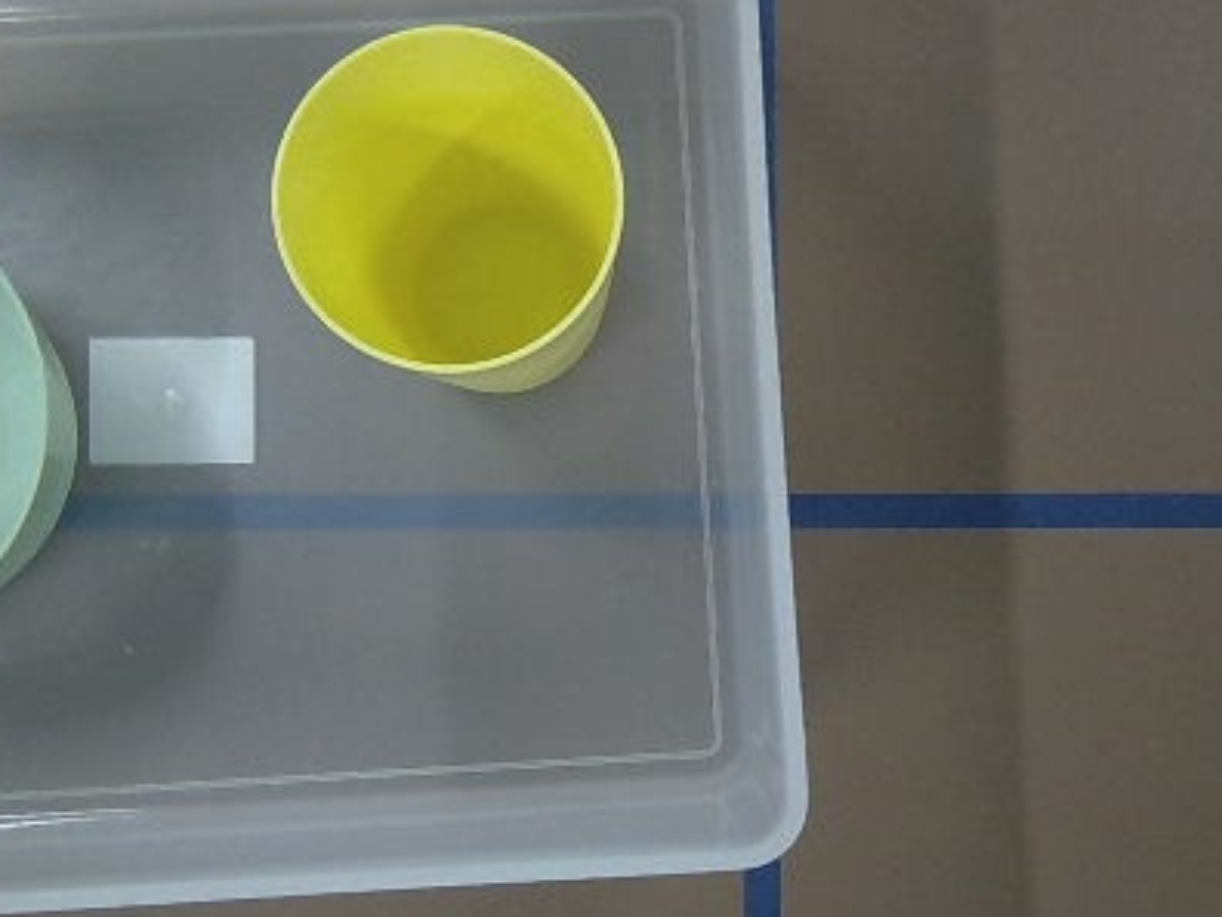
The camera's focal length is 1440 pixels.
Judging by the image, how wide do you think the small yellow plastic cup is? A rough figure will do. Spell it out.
eighty-seven millimetres
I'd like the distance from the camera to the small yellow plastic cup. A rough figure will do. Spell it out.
three hundred seventy-six millimetres
